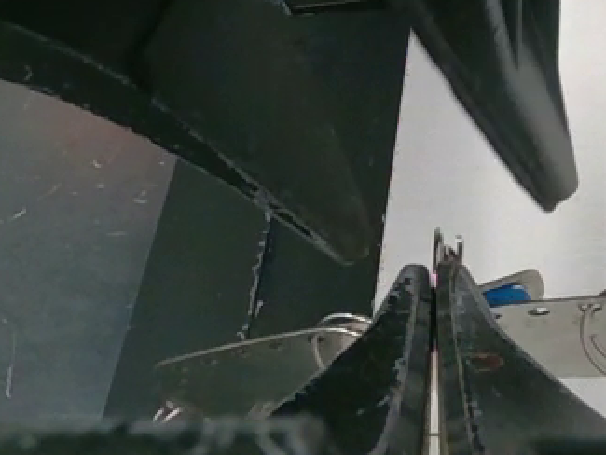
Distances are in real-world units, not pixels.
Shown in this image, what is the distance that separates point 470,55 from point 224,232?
11.95 inches

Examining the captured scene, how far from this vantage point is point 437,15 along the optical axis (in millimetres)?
129

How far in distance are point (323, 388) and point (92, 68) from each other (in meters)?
0.087

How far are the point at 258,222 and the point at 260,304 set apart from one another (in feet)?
0.152

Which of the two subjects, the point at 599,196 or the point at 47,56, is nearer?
the point at 47,56

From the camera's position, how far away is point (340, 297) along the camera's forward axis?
15.20 inches

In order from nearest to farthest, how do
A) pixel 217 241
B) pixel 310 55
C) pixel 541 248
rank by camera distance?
pixel 541 248
pixel 217 241
pixel 310 55

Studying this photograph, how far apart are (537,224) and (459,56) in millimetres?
242

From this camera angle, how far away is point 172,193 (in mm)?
458

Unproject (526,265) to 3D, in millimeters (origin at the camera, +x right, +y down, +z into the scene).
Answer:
(101, 17, 354)

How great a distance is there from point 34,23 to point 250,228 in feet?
0.930

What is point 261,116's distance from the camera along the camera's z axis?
7.34 inches

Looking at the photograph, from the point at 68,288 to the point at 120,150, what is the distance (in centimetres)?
8.7

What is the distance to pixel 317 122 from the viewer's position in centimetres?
20.3

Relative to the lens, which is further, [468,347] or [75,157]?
[75,157]

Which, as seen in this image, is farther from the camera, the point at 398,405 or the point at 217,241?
the point at 217,241

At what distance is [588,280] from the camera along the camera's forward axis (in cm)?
33.9

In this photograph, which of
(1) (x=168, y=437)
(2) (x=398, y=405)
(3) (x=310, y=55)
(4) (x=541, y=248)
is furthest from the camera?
(3) (x=310, y=55)

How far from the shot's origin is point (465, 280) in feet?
0.430

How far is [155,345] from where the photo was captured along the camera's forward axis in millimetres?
413

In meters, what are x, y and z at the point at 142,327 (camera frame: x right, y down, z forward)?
(-0.077, 0.049, 0.421)

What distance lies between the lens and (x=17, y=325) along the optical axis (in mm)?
454

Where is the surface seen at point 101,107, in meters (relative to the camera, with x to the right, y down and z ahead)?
(-0.037, -0.023, 0.161)
